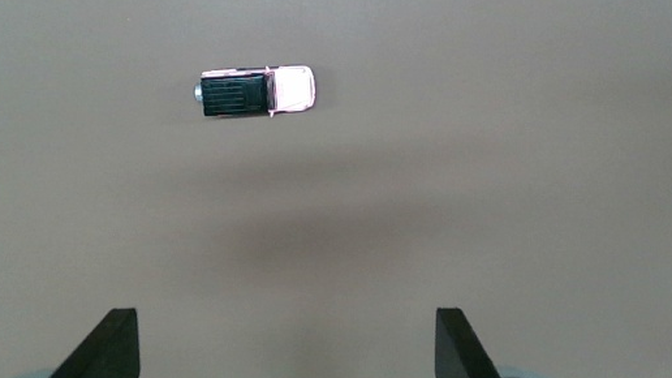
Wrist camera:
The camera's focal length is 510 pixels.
Please state the horizontal and vertical adjustment that aligns the gripper's axis with the jeep @ <257, 91>. [mm] Leave out the unit. Positive means right and up.
[-59, 66]
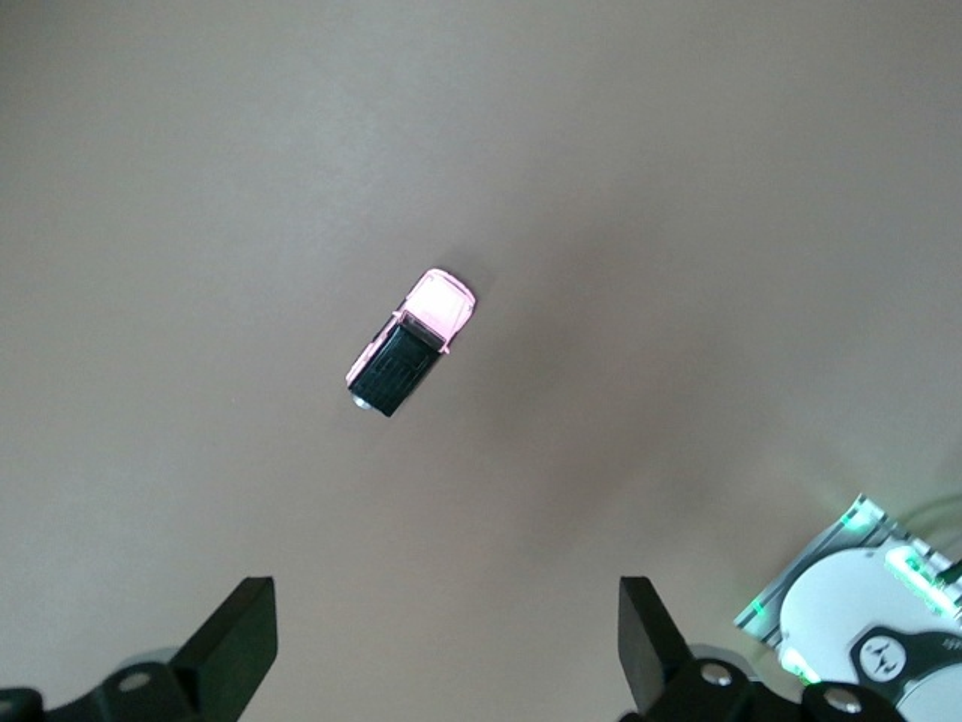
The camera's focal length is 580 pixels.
Please state the horizontal and vertical adjustment that aligns the gripper's axis with the jeep @ <411, 343>. [mm] Leave out the unit. Count right and up as positive.
[-50, 54]
